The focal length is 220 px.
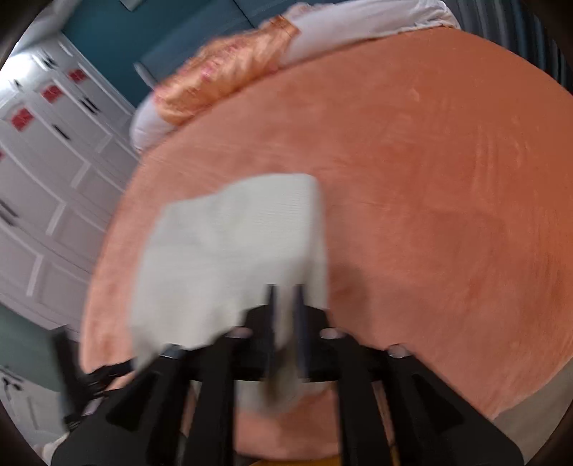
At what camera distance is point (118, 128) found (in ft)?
4.52

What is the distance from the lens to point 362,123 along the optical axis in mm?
303

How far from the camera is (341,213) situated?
0.779ft

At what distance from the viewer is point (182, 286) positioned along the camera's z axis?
0.22 meters

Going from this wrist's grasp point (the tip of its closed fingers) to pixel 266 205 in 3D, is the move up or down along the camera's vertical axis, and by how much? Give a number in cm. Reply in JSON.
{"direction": "up", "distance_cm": 6.6}

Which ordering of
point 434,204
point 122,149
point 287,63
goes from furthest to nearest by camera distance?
1. point 122,149
2. point 287,63
3. point 434,204

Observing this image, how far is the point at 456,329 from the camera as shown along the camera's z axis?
126mm

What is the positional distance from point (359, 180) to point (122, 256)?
24.08 inches

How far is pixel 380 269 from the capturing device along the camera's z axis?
0.611 ft

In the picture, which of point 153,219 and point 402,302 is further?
point 153,219

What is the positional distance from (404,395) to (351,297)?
144 mm

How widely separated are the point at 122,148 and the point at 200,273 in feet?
6.35

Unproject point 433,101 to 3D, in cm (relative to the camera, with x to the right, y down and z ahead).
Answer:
(24.3, -21.6, 25.8)

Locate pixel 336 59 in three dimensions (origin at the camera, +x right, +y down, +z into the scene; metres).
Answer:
(0.156, -0.535, 0.520)

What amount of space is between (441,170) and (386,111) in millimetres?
154

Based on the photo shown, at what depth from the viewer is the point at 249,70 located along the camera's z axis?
2.167 feet

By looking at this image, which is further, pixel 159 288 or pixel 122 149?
pixel 122 149

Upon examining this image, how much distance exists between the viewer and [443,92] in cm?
25.9

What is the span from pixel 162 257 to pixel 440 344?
316 mm

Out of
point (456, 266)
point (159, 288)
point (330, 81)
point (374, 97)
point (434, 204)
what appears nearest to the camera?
point (456, 266)

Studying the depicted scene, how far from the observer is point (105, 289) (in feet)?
1.54

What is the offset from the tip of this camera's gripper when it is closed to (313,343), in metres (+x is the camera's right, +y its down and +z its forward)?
(0.009, 0.006, -0.051)

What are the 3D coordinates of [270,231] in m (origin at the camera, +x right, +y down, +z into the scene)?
(-0.015, -0.002, 0.215)

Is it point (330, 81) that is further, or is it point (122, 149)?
point (122, 149)

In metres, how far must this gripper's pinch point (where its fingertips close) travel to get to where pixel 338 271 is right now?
0.09

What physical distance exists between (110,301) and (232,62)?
2.900ft

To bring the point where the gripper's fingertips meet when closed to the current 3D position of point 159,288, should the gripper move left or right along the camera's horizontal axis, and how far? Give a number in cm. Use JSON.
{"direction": "left", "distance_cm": 15.2}
